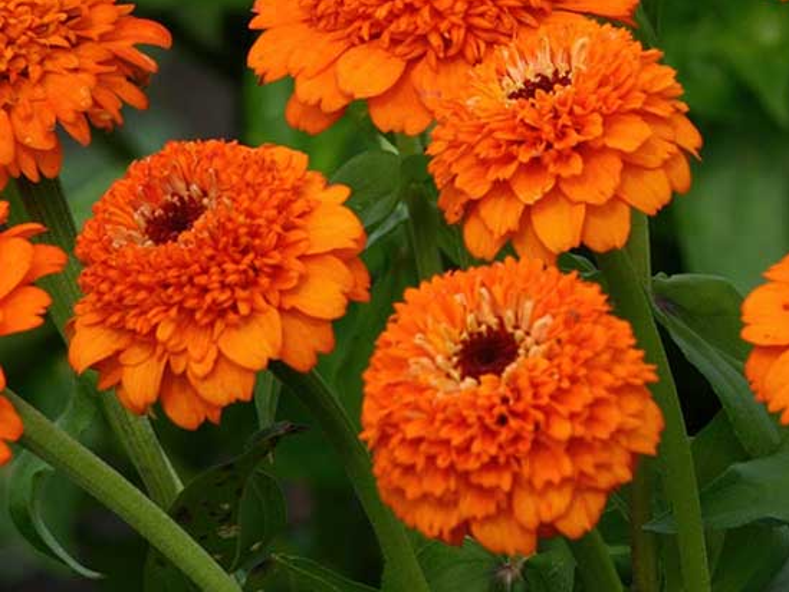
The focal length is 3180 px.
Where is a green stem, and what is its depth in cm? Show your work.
Position in the image: (62, 309)
Edge pixels: (25, 177), (165, 507)
Apparent span = √((165 − 25)² + (507 − 177)²) = 358 px
Actual span ≈ 7.9 cm
Distance = focal length × actual span ÷ apparent span = 3180 × 7.9 ÷ 358 = 70.2 cm
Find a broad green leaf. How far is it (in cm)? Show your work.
Position in the image: (716, 348)
Edge pixels: (679, 276), (766, 451)
Apparent span = √((766 − 679)² + (451 − 276)²) = 195 px
Actual span ≈ 4.4 cm
Distance = focal length × actual span ÷ apparent span = 3180 × 4.4 ÷ 195 = 71.8 cm
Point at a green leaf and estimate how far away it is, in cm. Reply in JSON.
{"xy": [779, 483], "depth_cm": 65.9}
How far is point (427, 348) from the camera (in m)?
0.600
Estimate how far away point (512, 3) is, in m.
0.670
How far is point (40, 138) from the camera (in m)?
0.668
